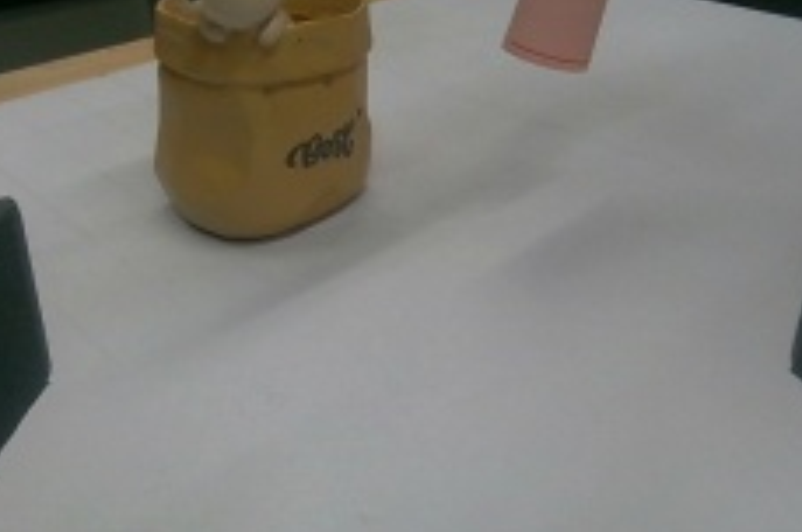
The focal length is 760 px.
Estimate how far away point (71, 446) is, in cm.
20.0
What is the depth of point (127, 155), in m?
0.344
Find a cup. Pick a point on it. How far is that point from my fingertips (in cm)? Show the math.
Where the fingertips would meet: at (416, 241), depth ≈ 10.8 cm
Cup: at (260, 117), depth ≈ 25.7 cm
Forward = object depth - fingertip depth = 25.7 - 10.8 = 14.9 cm
Right of the fingertips ≈ -4.6 cm
Down from the fingertips ≈ -4.9 cm
Distance = sqrt(forward^2 + right^2 + down^2) = sqrt(14.9^2 + (-4.6)^2 + (-4.9)^2) = 16.3 cm
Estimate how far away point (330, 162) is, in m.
0.282
